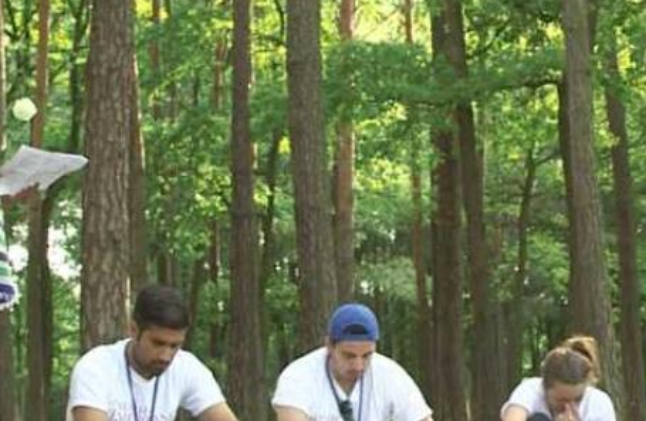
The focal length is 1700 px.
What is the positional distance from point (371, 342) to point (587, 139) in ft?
30.4

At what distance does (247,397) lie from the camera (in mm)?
21752

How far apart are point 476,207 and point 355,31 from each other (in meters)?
7.98

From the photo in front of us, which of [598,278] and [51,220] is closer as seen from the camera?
[598,278]

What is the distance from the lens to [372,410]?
8.31 m

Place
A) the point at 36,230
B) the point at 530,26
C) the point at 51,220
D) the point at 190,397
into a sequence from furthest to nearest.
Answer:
1. the point at 51,220
2. the point at 36,230
3. the point at 530,26
4. the point at 190,397

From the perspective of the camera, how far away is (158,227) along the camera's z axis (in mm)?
29044

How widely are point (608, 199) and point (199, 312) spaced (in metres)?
9.18

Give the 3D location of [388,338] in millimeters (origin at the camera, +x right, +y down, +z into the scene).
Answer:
(1668, 3264, 43271)

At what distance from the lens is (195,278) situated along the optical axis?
3479cm

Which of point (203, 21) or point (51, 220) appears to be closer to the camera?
point (203, 21)

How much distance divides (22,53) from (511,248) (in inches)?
532

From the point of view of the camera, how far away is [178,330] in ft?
23.9

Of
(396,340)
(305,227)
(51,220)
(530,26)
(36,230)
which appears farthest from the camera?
(396,340)

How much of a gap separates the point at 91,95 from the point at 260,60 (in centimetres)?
2005

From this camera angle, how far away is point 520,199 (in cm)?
3512

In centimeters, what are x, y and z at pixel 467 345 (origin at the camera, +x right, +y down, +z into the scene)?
(350, 326, 4092)

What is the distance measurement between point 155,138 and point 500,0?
9200 millimetres

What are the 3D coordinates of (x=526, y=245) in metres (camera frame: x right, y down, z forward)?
(4.01, 0.70, 33.42)

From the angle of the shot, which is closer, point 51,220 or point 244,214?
point 244,214

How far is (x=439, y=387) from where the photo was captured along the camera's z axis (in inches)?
1024

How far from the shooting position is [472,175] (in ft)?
74.5

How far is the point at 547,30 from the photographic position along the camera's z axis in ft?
70.6
